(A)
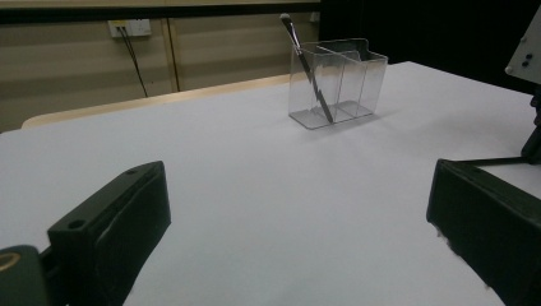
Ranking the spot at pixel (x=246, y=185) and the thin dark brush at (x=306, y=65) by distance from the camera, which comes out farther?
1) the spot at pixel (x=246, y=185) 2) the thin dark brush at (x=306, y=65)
2) the thin dark brush at (x=306, y=65)
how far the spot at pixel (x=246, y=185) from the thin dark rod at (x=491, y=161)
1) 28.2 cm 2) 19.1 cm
1) 28.2 cm
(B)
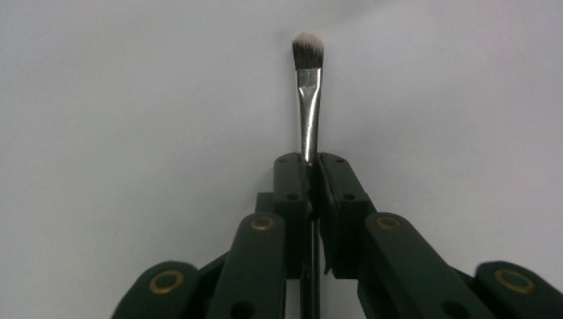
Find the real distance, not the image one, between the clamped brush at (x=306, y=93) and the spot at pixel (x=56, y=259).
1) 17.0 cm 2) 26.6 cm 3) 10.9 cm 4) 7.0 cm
3) 10.9 cm
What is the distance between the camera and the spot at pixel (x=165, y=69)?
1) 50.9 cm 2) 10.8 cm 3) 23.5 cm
2) 10.8 cm
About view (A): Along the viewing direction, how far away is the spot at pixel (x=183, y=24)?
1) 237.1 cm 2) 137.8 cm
2) 137.8 cm
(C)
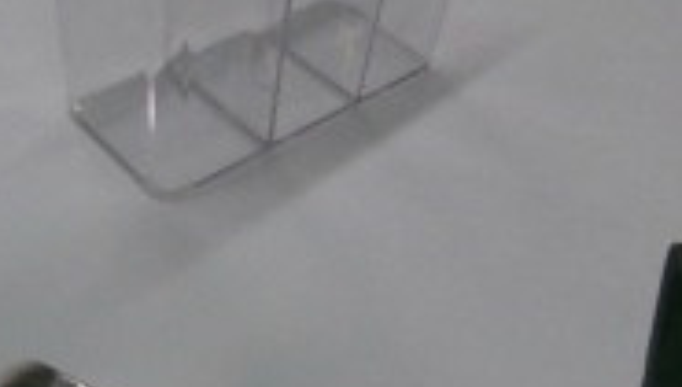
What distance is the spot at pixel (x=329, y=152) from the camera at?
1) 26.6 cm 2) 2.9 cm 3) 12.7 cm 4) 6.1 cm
1) 26.6 cm
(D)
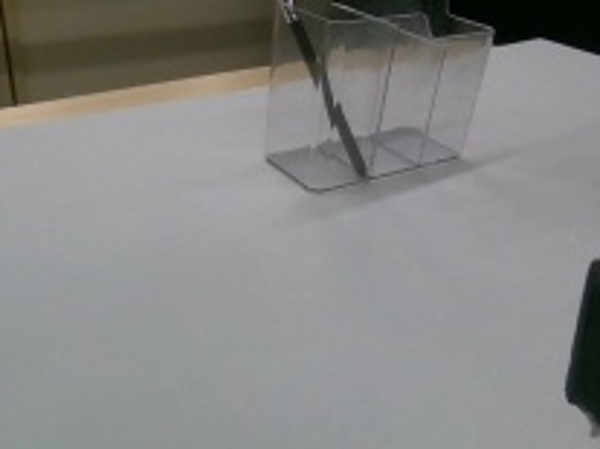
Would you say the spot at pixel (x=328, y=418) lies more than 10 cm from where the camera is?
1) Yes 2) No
1) Yes
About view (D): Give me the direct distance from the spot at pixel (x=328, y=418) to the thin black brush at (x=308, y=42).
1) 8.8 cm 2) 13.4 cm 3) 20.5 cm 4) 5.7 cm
3) 20.5 cm
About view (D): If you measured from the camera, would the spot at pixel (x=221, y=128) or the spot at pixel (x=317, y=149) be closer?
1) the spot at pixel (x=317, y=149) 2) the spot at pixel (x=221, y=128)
1) the spot at pixel (x=317, y=149)
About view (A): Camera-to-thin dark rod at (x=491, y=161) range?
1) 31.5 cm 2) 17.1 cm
1) 31.5 cm
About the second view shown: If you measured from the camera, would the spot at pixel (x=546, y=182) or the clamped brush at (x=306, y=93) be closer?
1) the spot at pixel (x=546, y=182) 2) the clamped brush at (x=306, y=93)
2) the clamped brush at (x=306, y=93)
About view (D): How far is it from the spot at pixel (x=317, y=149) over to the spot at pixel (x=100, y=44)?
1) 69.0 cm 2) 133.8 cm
2) 133.8 cm
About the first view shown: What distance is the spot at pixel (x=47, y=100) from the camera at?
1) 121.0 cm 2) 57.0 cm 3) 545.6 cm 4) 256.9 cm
1) 121.0 cm
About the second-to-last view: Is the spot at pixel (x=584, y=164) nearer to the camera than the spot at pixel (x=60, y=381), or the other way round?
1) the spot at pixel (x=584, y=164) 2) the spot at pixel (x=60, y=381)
2) the spot at pixel (x=60, y=381)
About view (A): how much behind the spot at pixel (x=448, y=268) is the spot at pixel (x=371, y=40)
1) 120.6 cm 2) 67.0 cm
1) 120.6 cm
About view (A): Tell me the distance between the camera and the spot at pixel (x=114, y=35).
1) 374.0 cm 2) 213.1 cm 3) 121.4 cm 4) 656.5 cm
3) 121.4 cm
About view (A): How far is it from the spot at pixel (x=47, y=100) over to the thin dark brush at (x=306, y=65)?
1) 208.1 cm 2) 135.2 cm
2) 135.2 cm
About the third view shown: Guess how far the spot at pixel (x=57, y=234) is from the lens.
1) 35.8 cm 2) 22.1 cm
2) 22.1 cm
